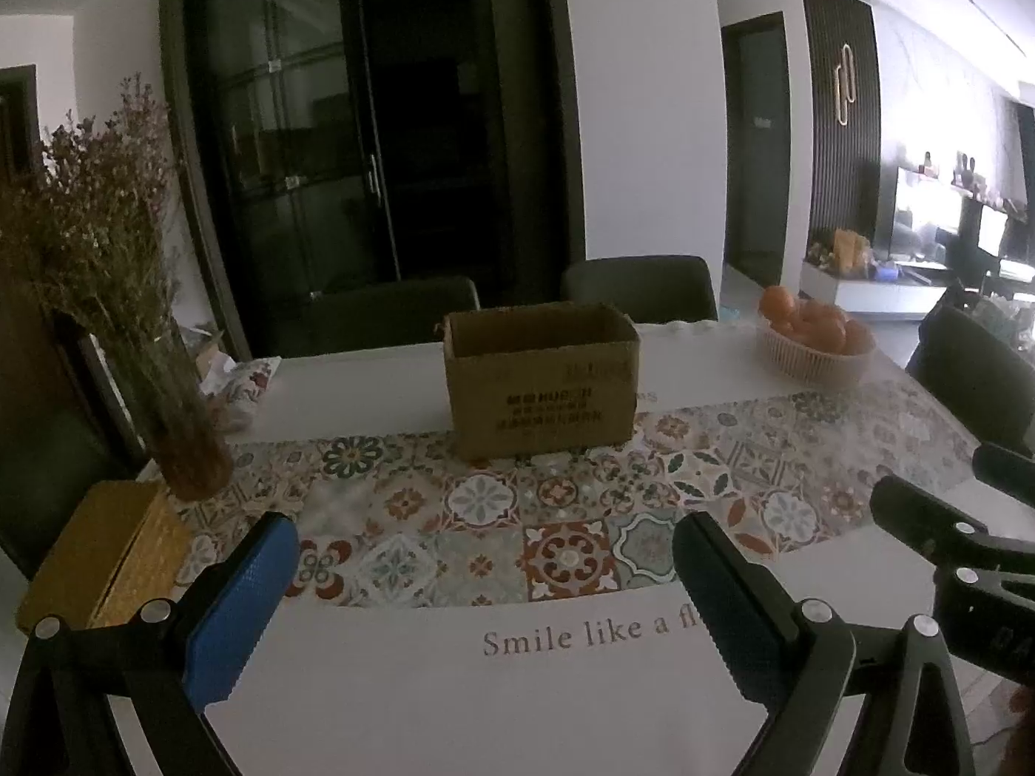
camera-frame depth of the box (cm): 53.3
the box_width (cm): 23.3
